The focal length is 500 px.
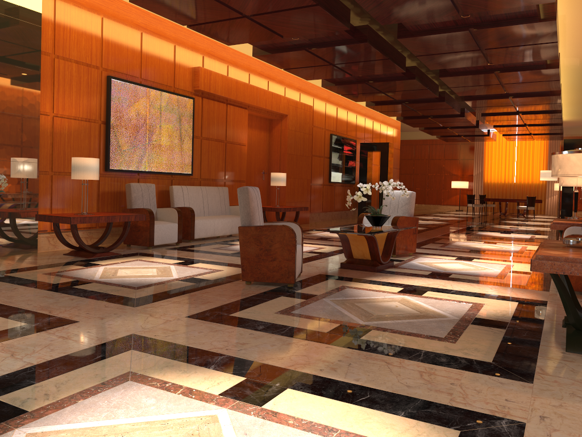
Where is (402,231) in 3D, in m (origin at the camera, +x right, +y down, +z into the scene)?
(1.61, 0.48, 7.32)

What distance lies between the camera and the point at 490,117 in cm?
1544

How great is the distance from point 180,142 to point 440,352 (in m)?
6.99

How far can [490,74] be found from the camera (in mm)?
9819

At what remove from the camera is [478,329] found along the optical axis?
3579 mm

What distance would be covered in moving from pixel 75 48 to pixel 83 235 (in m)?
2.70

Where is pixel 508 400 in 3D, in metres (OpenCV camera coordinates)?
(1.02, 0.95, 2.36)

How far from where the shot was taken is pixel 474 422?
213 centimetres

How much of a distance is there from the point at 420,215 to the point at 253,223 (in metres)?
16.0

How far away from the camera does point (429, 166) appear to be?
27.0 metres

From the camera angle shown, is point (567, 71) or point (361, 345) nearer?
point (361, 345)

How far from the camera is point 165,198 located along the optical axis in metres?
8.87

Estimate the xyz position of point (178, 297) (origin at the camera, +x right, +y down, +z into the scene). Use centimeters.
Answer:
(-96, 85, 431)

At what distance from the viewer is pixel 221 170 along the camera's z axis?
33.8 ft

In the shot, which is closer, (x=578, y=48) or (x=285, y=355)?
(x=285, y=355)

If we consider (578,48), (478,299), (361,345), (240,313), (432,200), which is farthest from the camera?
(432,200)

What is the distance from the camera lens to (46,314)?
3627 mm

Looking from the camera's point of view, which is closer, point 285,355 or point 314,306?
point 285,355

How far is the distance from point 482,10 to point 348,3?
2.88 metres

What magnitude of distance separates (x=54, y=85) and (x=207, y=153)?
11.3ft

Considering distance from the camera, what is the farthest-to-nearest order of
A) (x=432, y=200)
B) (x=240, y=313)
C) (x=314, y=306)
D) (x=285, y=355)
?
(x=432, y=200), (x=314, y=306), (x=240, y=313), (x=285, y=355)

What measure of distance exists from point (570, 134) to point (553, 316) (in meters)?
23.1

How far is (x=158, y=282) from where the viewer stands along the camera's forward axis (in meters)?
4.93
